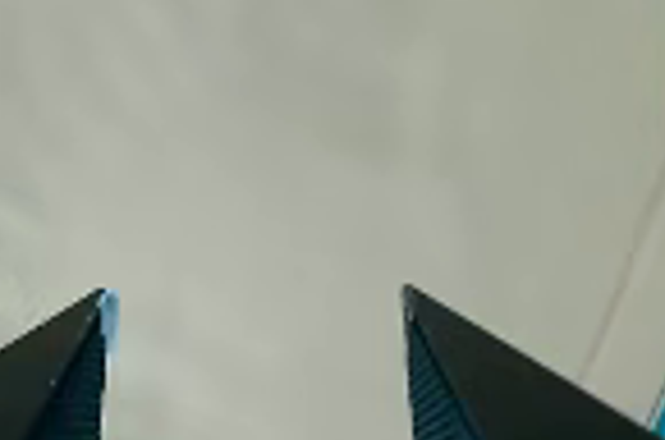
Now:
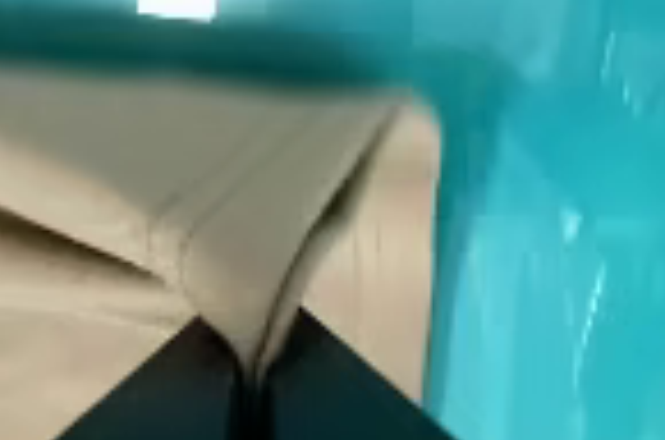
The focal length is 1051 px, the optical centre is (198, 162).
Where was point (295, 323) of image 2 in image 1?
on the gripper
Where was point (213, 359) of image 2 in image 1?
on the gripper
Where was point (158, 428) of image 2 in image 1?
on the gripper
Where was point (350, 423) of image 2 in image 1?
on the gripper
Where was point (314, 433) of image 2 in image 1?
on the gripper
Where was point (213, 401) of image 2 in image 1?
on the gripper
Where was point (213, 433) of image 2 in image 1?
on the gripper
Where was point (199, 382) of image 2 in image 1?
on the gripper
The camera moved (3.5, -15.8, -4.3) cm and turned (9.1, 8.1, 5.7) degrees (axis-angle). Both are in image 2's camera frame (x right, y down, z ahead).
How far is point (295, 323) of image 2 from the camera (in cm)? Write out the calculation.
In image 1: it moves with the camera, so can't triangulate
Estimated depth ≈ 14.9 cm
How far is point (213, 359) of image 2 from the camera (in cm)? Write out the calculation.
In image 1: it moves with the camera, so can't triangulate
Estimated depth ≈ 13.5 cm
